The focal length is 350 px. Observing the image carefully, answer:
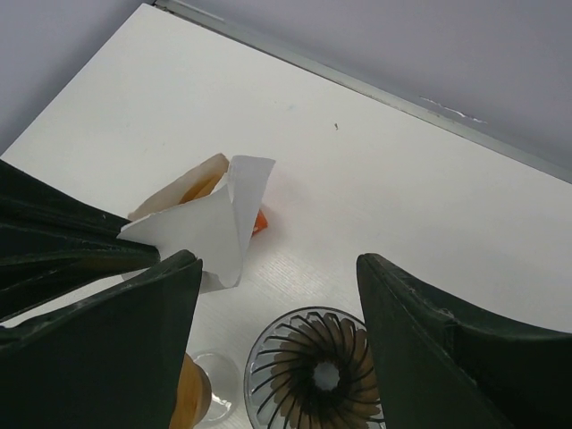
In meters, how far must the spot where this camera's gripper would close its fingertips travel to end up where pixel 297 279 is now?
0.337

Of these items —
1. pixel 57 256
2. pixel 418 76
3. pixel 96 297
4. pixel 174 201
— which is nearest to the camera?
pixel 96 297

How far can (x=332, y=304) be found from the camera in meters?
0.457

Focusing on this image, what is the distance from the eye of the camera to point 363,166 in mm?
517

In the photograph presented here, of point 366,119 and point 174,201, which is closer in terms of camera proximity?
point 174,201

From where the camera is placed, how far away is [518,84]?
16.61 inches

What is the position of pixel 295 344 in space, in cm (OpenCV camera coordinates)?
(1.0, 11.0, 29.0)

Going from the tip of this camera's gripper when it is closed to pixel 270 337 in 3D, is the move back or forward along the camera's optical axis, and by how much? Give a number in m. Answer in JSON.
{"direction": "forward", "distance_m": 0.119}

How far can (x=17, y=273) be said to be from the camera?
0.426 feet

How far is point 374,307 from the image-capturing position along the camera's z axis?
122 mm

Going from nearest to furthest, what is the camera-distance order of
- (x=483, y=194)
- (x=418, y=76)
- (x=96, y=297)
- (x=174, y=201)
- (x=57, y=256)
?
(x=96, y=297)
(x=57, y=256)
(x=174, y=201)
(x=483, y=194)
(x=418, y=76)

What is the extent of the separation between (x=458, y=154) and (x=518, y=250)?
0.151m

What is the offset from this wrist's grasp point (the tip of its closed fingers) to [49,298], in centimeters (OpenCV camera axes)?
(-10.2, 2.0, 0.5)

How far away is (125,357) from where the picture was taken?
7.9cm

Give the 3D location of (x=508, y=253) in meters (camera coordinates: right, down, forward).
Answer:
(0.283, 0.053, 0.439)

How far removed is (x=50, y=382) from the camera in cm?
5.5

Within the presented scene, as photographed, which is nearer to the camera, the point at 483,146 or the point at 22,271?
the point at 22,271

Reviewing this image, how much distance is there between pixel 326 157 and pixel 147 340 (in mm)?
468

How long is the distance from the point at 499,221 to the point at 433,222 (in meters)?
0.082

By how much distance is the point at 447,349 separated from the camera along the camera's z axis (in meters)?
0.069

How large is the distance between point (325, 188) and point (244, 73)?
0.888ft

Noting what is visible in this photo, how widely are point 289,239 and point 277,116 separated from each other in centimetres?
21.2

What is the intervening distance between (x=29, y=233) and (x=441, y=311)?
13.4cm

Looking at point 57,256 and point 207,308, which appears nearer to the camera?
point 57,256

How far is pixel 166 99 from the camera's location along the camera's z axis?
636 mm

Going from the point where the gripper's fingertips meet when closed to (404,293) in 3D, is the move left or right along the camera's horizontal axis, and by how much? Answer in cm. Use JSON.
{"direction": "right", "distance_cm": 3.5}

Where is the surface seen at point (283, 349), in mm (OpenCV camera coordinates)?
(0, 112, 283)
